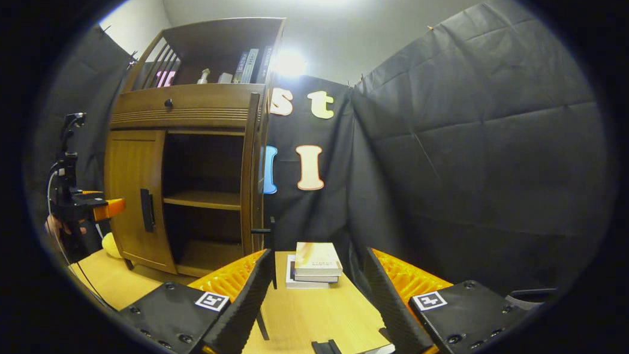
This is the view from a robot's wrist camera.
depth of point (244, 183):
21.7 cm
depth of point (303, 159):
129.8 cm
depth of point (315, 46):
130.6 cm
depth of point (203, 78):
64.9 cm
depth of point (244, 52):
60.7 cm
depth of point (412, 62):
66.3 cm
